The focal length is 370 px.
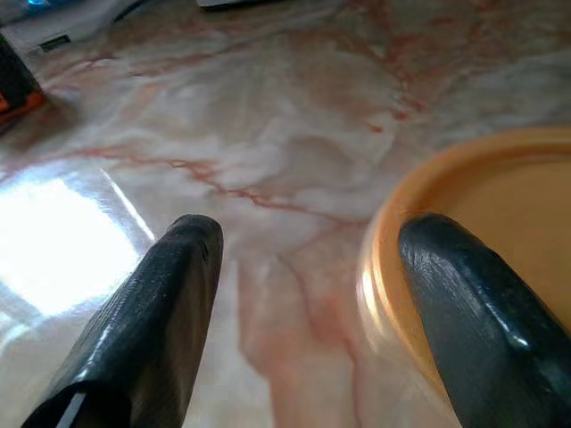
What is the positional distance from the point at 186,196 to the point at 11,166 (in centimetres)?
20.5

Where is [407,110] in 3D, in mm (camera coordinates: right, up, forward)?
(88, 79, 274)

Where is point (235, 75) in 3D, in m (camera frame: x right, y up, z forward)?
(-0.057, 0.142, 0.370)

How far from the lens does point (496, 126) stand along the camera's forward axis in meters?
0.243

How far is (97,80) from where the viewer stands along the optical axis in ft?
1.426

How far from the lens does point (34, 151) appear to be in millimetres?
340

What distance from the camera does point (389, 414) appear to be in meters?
0.135

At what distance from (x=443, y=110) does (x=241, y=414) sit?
240mm

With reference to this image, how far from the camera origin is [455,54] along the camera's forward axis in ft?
1.044

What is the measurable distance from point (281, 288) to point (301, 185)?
0.079 m

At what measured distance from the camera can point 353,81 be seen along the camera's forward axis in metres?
0.317

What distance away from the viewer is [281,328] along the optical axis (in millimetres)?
168

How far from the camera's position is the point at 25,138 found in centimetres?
36.3

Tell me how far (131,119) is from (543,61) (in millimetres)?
364

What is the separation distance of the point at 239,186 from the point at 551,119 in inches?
8.41

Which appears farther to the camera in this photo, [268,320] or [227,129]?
[227,129]

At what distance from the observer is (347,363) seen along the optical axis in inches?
5.97

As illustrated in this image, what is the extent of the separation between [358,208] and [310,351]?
9.0 cm

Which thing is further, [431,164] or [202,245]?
[431,164]

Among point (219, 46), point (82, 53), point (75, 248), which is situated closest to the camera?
point (75, 248)

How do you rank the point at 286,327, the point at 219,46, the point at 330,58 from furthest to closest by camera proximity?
1. the point at 219,46
2. the point at 330,58
3. the point at 286,327

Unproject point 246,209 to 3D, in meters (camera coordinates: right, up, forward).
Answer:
(-0.028, 0.002, 0.230)
